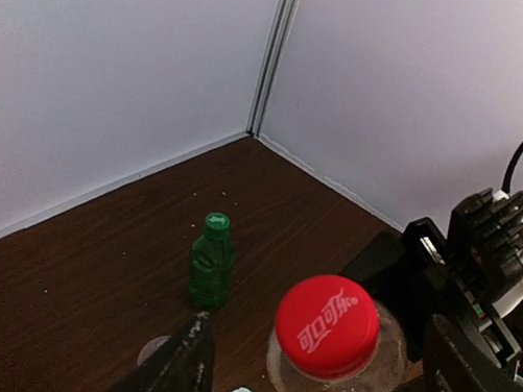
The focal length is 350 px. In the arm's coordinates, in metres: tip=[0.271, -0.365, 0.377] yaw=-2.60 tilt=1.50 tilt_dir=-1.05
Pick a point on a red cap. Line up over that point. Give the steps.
Red cap: pixel (328, 325)
Spot straight below the gripper: (318, 334)
Gap right in the image ≈ 0.000 m
Gap up in the image ≈ -0.001 m
Image right, in the arm's axes = (cos(yaw), sin(yaw)) = (cos(-2.60), sin(-2.60)) = (-0.857, -0.516)
Image up, in the arm's axes = (-sin(yaw), cos(yaw)) = (0.516, -0.857)
Move = gap right * image right + gap up * image up = 0.000 * (-0.857, -0.516) + (-0.001) * (0.516, -0.857) = (-0.001, 0.001) m
New position = tip + move = (0.271, -0.365) + (-0.001, 0.001) = (0.270, -0.364) m
Distance to move = sqrt((-0.001)^2 + 0.001^2) = 0.001 m
Lined up already (within 0.02 m)? 0.001 < 0.02, so yes
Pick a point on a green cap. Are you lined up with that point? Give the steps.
Green cap: pixel (216, 230)
Spot straight below the gripper: (318, 334)
Gap right in the image ≈ -0.070 m
Gap up in the image ≈ 0.241 m
Image right, in the arm's axes = (cos(yaw), sin(yaw)) = (cos(-2.60), sin(-2.60)) = (-0.857, -0.516)
Image up, in the arm's axes = (-sin(yaw), cos(yaw)) = (0.516, -0.857)
Move = gap right * image right + gap up * image up = -0.070 * (-0.857, -0.516) + 0.241 * (0.516, -0.857) = (0.184, -0.170) m
New position = tip + move = (0.271, -0.365) + (0.184, -0.170) = (0.455, -0.535) m
Distance to move = sqrt(0.184^2 + (-0.170)^2) = 0.251 m
Lined up (within 0.02 m)? 0.251 >= 0.02, so no
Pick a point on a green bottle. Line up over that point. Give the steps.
Green bottle: pixel (212, 252)
Spot straight below the gripper: (318, 334)
Gap right in the image ≈ -0.071 m
Gap up in the image ≈ 0.237 m
Image right, in the arm's axes = (cos(yaw), sin(yaw)) = (cos(-2.60), sin(-2.60)) = (-0.857, -0.516)
Image up, in the arm's axes = (-sin(yaw), cos(yaw)) = (0.516, -0.857)
Move = gap right * image right + gap up * image up = -0.071 * (-0.857, -0.516) + 0.237 * (0.516, -0.857) = (0.183, -0.166) m
New position = tip + move = (0.271, -0.365) + (0.183, -0.166) = (0.454, -0.531) m
Distance to move = sqrt(0.183^2 + (-0.166)^2) = 0.247 m
Lined up already (within 0.02 m)? 0.247 >= 0.02, so no
